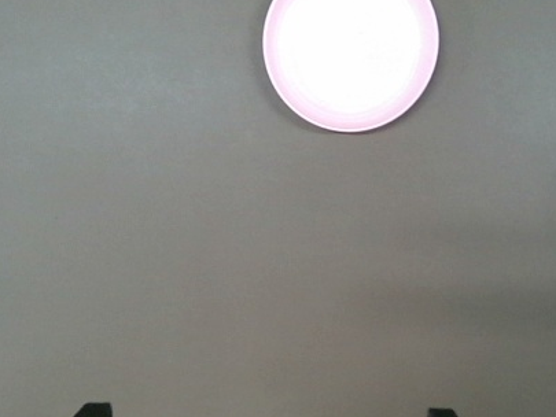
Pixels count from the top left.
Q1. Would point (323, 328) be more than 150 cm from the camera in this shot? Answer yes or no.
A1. No

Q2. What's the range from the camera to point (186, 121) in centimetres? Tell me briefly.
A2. Close to 65.8 cm.

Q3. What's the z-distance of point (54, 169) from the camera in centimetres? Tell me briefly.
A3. I'd say 67.6 cm.

